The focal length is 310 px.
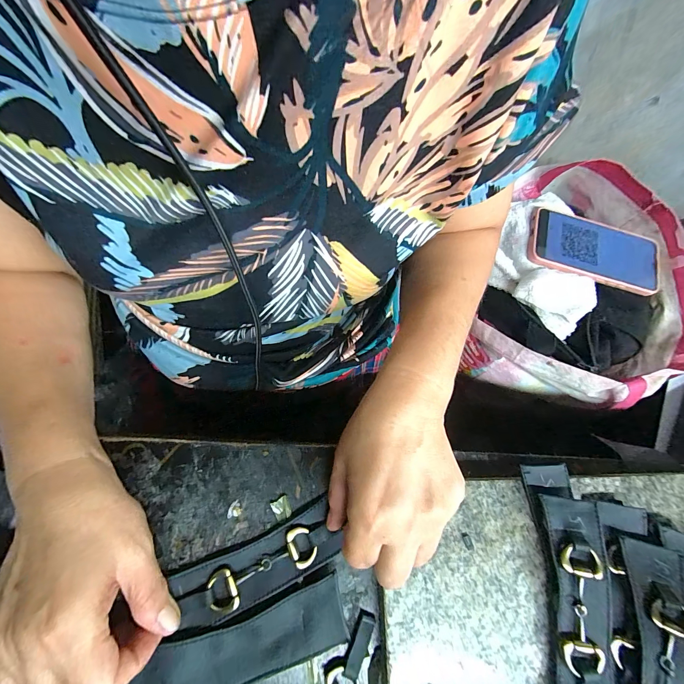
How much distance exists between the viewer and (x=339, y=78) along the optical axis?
14.7 cm

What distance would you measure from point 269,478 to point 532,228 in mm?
417

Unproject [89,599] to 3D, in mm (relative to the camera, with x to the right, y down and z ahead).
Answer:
(-133, 135, 163)

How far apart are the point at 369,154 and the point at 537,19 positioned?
92mm

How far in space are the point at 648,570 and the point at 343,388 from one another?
0.994 ft

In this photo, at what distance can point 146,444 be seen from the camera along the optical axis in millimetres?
239

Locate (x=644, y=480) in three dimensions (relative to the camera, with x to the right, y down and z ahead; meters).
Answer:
(0.248, 0.113, 0.254)

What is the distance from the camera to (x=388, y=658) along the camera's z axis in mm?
201

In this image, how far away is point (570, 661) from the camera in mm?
199

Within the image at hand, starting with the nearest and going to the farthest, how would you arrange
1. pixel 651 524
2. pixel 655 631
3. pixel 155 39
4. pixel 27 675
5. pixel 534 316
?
pixel 155 39 < pixel 27 675 < pixel 655 631 < pixel 651 524 < pixel 534 316

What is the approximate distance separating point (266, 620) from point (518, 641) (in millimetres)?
172

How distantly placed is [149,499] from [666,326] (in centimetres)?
60.9

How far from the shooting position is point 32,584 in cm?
16.2

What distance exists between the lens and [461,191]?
19.9 cm

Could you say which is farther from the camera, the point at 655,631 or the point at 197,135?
the point at 655,631

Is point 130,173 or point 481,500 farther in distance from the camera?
point 481,500

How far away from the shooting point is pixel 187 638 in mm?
201

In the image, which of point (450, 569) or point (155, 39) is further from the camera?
point (450, 569)

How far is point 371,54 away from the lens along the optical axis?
14.3cm

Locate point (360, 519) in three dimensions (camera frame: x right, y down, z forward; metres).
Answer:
(0.011, 0.103, 0.180)

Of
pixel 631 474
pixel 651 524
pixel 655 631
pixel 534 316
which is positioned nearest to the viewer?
pixel 655 631

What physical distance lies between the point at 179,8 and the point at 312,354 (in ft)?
0.821

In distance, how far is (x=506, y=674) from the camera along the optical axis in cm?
20.4
